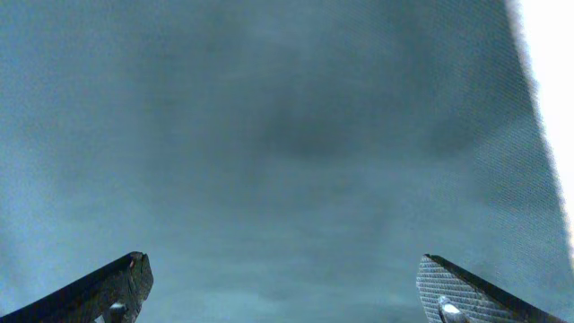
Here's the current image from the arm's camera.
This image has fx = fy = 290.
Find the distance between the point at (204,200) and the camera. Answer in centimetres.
The camera is 15.5 cm from the point at (204,200).

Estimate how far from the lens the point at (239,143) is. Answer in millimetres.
That's 131 mm.

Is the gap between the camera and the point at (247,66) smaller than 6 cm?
No

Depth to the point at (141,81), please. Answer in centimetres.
I'd say 12.7 cm.

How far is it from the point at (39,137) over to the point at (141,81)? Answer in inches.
Around 3.3 in, point to point.

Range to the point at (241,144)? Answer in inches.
It's about 5.2 in away.

